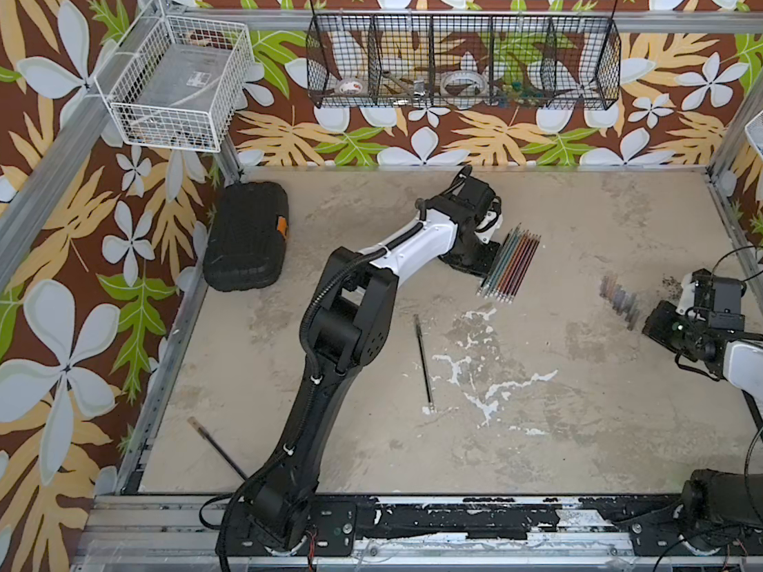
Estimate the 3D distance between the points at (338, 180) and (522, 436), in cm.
72.1
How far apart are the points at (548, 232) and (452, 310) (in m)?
0.283
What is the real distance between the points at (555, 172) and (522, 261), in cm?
29.8
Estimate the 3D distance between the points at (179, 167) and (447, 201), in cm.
61.4
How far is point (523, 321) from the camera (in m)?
0.980
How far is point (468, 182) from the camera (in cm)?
87.1
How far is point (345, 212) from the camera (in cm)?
115.1
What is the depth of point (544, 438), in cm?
84.5
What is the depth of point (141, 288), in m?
0.908
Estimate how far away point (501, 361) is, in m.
0.927
